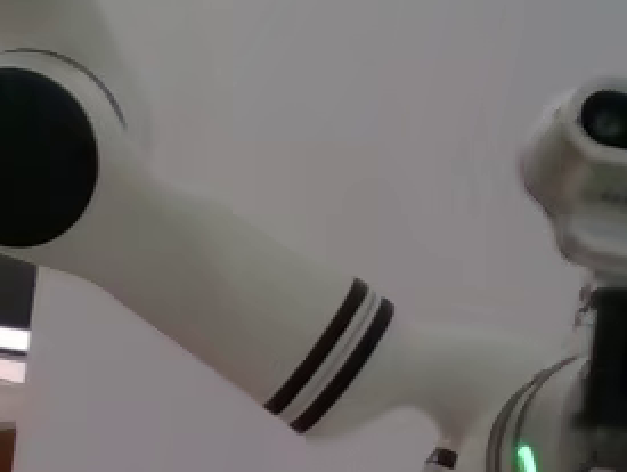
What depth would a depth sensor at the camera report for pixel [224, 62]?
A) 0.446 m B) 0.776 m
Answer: B)
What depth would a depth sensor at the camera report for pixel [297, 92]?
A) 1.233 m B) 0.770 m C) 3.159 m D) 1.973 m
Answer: B)
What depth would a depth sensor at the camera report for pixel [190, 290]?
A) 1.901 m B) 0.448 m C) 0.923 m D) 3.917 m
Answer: B)
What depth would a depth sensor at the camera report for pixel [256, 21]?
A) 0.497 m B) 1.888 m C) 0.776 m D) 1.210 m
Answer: C)
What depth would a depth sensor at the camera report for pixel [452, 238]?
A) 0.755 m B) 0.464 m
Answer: A)
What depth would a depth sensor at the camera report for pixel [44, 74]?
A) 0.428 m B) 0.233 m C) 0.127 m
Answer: A)
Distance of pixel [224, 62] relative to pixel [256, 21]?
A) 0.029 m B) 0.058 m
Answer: A)
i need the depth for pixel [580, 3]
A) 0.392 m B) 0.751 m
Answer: B)
